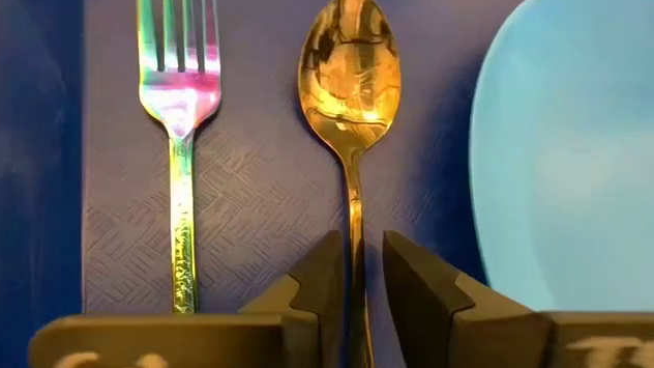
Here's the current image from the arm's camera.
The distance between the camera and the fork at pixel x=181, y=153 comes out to 101 millimeters.
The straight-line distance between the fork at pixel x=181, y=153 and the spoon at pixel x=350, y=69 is 62 millimeters.
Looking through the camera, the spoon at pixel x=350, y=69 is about 116 millimeters away.
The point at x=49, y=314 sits 84 millimeters from the camera.
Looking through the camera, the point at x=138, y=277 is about 95 millimeters away.
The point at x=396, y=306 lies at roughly 85 millimeters from the camera.
